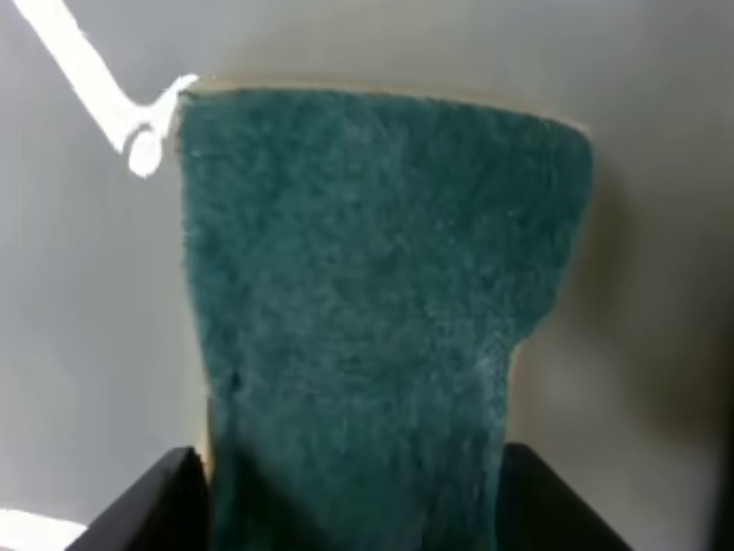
- Is the separation between the spot at x=323, y=386 and the camera under 21 cm?
Options: No | Yes
- Yes
- How far is the spot at x=586, y=545 to the spot at x=106, y=203?
Options: 19.1 cm | 8.9 cm
- 8.9 cm
- I need the actual distance from the spot at x=704, y=237 to the spot at x=194, y=265, not the on-screen one.
Options: 67.9 cm | 33.5 cm | 16.5 cm | 8.1 cm
- 8.1 cm
- Depth of the spot at x=149, y=5 from the viewer?
Options: 11.0 cm | 23.1 cm
- 11.0 cm
- 4 cm — is the spot at x=586, y=545 closer than that to the camera?
Options: No | Yes
- No
- Report the point-to-point distance between the spot at x=149, y=5 and the spot at x=39, y=513.
Options: 9.1 cm | 5.3 cm
- 9.1 cm
- The spot at x=194, y=265 closer than the spot at x=106, y=203?
Options: No | Yes
- Yes
